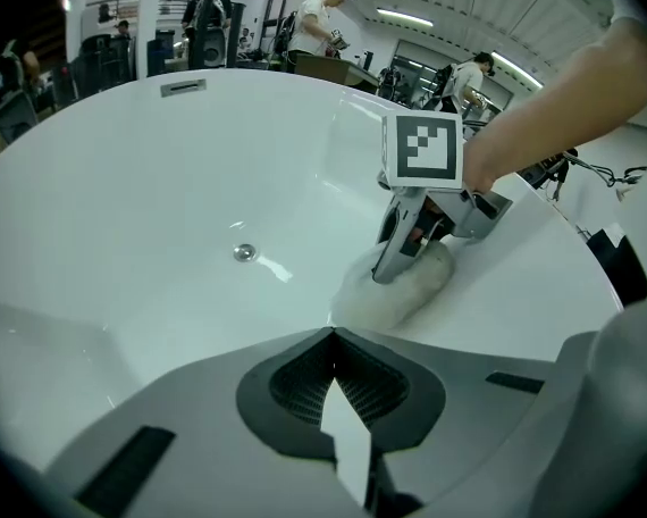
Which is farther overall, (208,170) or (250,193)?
(250,193)

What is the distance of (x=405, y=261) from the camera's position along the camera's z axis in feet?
0.598

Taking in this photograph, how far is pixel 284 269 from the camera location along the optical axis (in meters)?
0.491

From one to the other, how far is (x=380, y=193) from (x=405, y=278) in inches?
26.08

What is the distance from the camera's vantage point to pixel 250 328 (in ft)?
1.239

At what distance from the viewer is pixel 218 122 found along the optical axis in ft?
1.095

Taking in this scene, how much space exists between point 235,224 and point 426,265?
570 millimetres

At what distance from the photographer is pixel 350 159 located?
2.424 feet

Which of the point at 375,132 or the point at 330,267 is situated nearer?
the point at 330,267

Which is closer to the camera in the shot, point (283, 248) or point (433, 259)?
point (433, 259)

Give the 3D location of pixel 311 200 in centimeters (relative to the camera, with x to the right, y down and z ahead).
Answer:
(-5.2, -25.1, 70.9)

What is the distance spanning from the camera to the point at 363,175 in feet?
2.436

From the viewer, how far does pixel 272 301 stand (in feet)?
1.408

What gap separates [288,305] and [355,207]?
52.0 centimetres

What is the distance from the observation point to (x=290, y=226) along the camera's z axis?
59.6 cm

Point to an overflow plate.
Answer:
(182, 88)

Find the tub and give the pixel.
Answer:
(137, 172)

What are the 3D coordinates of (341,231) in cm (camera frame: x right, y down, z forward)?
(6.6, -10.5, 63.5)

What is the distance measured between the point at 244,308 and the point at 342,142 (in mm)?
803
